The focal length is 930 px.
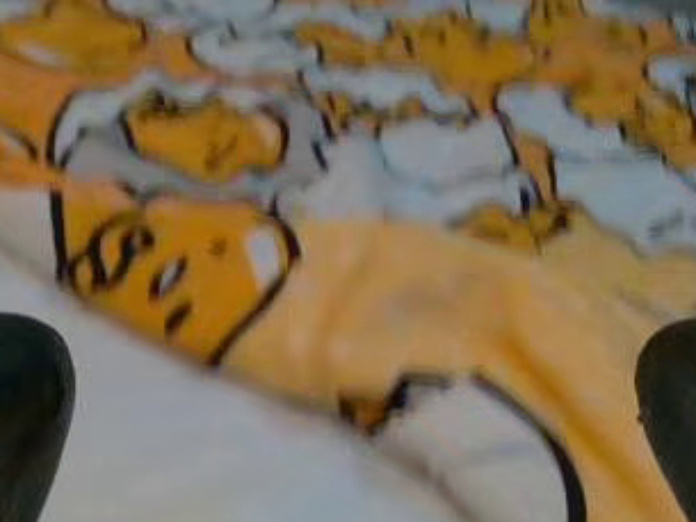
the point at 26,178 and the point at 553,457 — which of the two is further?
the point at 26,178

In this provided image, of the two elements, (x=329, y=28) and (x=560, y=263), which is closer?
(x=560, y=263)

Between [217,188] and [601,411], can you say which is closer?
[601,411]

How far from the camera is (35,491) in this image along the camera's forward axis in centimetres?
9.2

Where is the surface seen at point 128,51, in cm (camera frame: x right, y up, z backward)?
(-16.8, 16.0, -69.8)

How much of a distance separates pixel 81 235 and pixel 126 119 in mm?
168

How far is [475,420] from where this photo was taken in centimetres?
34.3

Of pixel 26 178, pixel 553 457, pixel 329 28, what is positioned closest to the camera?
pixel 553 457

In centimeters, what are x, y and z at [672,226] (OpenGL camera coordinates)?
(19.5, 2.0, -57.2)

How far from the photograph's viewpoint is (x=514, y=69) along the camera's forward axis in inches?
31.83

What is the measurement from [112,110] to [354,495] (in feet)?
1.152

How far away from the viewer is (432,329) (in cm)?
37.9

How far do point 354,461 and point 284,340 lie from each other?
63 millimetres

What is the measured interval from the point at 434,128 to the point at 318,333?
1.007 feet

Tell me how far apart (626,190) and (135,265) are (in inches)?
13.29

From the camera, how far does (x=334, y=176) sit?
0.546 m

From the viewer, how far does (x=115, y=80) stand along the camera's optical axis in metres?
0.637

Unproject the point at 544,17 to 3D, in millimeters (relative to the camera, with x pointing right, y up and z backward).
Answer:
(199, 249, -962)

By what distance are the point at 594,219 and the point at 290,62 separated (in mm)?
289

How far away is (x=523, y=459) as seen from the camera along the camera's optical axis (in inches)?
12.91

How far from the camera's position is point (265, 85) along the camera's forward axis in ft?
2.218

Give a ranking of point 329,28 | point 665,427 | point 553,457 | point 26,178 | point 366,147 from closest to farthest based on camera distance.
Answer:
point 665,427, point 553,457, point 26,178, point 366,147, point 329,28

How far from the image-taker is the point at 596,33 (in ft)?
3.073
